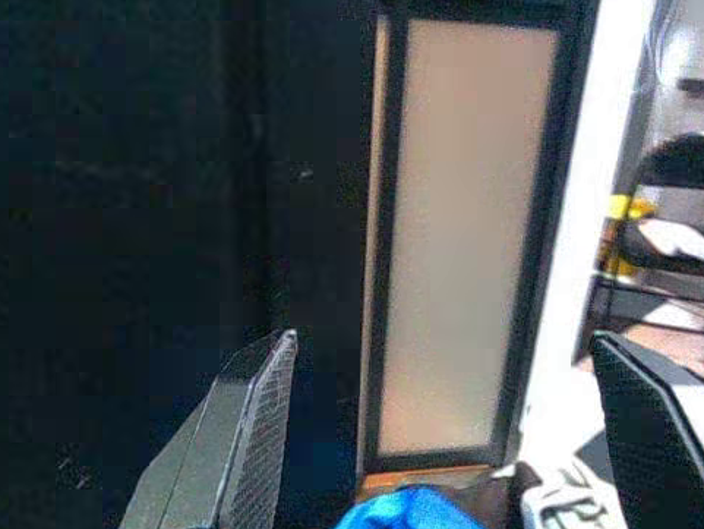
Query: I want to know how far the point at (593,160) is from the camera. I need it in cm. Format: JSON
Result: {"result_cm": 117.7}
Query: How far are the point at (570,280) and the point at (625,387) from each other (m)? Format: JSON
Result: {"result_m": 1.259}
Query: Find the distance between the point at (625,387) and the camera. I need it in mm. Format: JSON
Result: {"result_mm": 95}
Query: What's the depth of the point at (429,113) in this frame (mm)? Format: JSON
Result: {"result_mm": 990}
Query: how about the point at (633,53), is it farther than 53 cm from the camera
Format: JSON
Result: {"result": true}
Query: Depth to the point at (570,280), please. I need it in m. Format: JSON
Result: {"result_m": 1.277}
